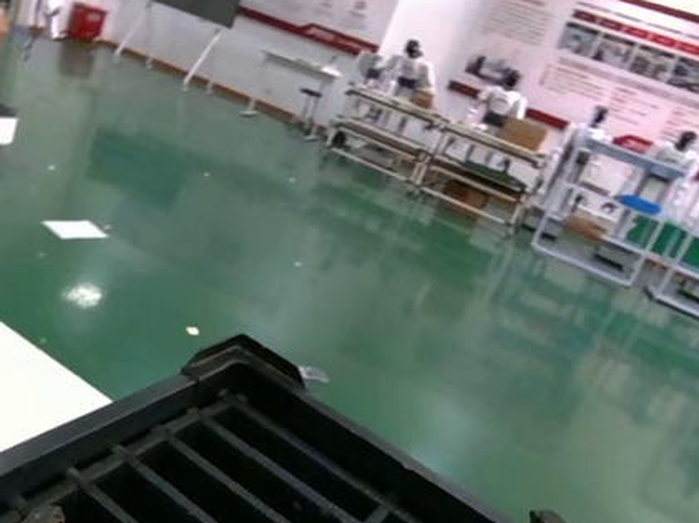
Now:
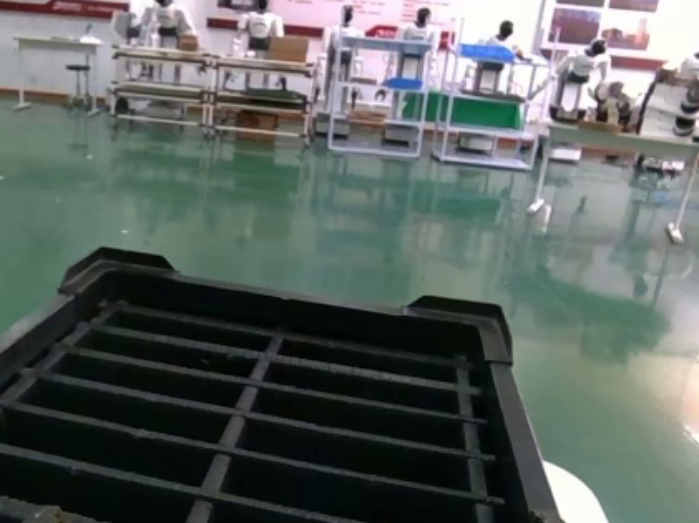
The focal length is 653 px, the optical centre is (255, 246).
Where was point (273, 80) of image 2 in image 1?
[496, 159]
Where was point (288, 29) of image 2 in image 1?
[530, 112]
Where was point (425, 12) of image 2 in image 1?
[691, 136]
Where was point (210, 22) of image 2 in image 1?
[451, 84]
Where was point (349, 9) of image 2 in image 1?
[603, 110]
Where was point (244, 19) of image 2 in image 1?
[488, 91]
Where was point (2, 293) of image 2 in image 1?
[168, 283]
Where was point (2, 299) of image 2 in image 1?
[165, 289]
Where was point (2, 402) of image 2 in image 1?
[80, 479]
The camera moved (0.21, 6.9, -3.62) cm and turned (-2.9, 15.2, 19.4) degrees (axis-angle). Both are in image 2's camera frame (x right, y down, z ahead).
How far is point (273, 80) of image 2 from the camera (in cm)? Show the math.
Match in image 1: (496, 159)
Lens distortion: small
Corrected for the turn = (496, 159) rotated by (2.9, -15.2, -19.4) degrees = (272, 87)
Disparity in y = 87 - 80 = 7 px, too small to triangulate
Estimated depth ≈ 608.4 cm
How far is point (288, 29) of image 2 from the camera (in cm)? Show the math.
Match in image 1: (530, 112)
Lens distortion: small
Corrected for the turn = (530, 112) rotated by (2.9, -15.2, -19.4) degrees = (287, 35)
Disparity in y = 35 - 29 = 6 px, too small to triangulate
Estimated depth ≈ 650.8 cm
